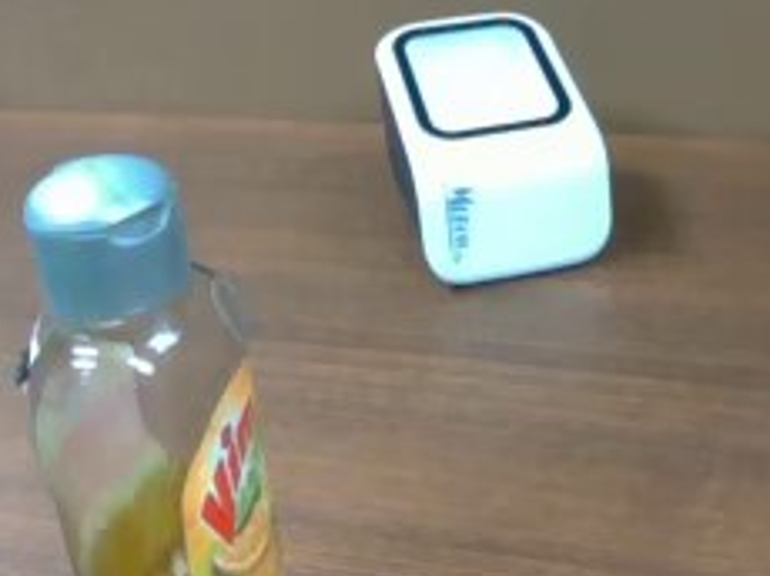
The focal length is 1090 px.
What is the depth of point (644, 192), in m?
0.567
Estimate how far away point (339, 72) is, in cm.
65.8
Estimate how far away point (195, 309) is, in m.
0.235
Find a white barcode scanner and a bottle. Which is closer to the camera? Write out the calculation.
White barcode scanner: at (497, 145), depth ≈ 48.3 cm
Bottle: at (148, 437), depth ≈ 22.8 cm
Compare the depths: 22.8 < 48.3
Answer: bottle
